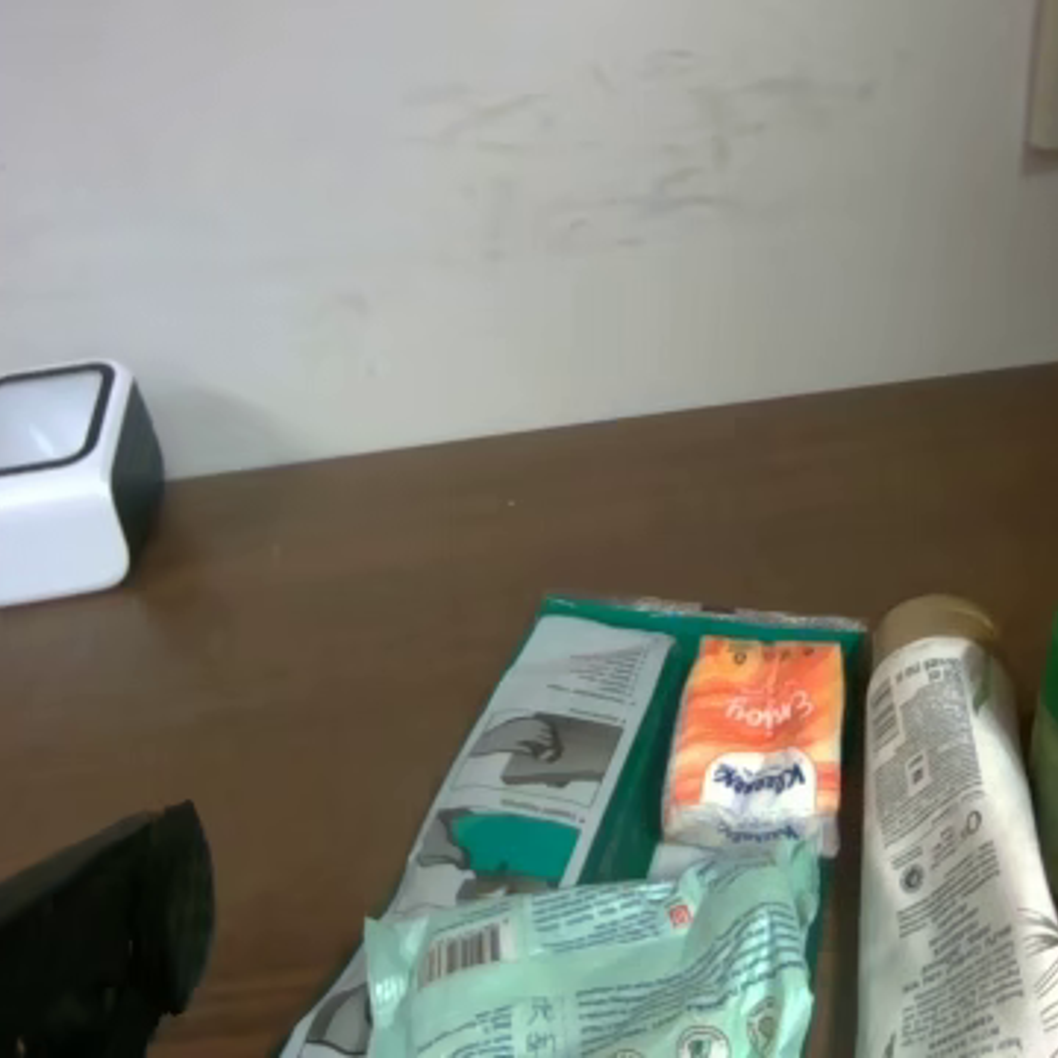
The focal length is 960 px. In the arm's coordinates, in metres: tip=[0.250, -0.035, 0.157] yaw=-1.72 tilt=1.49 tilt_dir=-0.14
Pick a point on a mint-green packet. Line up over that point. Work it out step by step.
Mint-green packet: at (642, 968)
Where the gripper would land: below the picture
Offset right in the picture ≈ -0.018 m
Offset up in the picture ≈ 0.085 m
Picture right, in the arm's axes = (cos(yaw), sin(yaw)) = (cos(-1.72), sin(-1.72)) = (-0.149, -0.989)
Picture up, in the arm's axes = (-sin(yaw), cos(yaw)) = (0.989, -0.149)
Move = offset right × picture right + offset up × picture up = -0.018 × (-0.149, -0.989) + 0.085 × (0.989, -0.149) = (0.087, 0.005) m
Target = tip + move = (0.250, -0.035) + (0.087, 0.005) = (0.337, -0.030) m
Distance to move = √(0.087² + 0.005²) = 0.087 m
Lined up already (within 0.02 m)? 0.087 ≥ 0.02, so no
